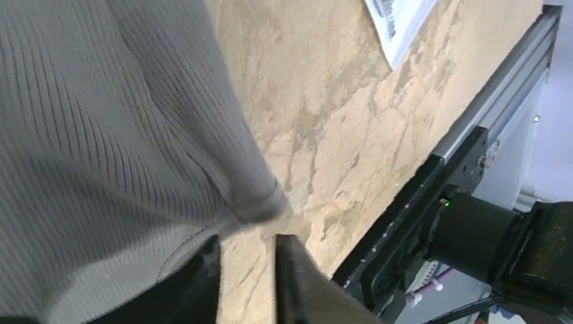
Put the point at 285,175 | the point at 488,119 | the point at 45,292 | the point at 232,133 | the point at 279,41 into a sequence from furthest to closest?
the point at 488,119, the point at 285,175, the point at 279,41, the point at 232,133, the point at 45,292

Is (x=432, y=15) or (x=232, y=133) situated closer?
(x=232, y=133)

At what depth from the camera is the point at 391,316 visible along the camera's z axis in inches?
15.45

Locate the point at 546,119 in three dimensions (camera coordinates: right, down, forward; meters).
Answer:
(0.344, -0.057, 0.594)

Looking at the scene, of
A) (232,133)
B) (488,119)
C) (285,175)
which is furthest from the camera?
(488,119)

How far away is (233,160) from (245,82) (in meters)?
0.034

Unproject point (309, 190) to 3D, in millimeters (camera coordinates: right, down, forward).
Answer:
(13, 15, 246)

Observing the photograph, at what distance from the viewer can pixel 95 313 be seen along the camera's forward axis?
15.7 centimetres

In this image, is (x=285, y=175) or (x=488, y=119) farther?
(x=488, y=119)

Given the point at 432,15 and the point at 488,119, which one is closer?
the point at 432,15

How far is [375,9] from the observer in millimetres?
227

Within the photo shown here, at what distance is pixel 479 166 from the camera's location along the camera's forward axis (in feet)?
1.429

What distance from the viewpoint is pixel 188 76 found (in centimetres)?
14.4

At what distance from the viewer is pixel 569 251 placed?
0.301 m

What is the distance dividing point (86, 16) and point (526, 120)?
0.557 meters

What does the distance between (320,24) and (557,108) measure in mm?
497

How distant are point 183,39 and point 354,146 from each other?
149 millimetres

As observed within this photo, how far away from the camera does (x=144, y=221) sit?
15.6 cm

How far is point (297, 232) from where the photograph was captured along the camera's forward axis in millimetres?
250

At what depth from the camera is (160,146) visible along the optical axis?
0.151 meters

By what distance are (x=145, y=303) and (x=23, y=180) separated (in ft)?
0.200

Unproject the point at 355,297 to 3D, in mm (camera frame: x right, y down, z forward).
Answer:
(52, 101, 333)

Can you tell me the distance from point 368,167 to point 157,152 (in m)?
0.169
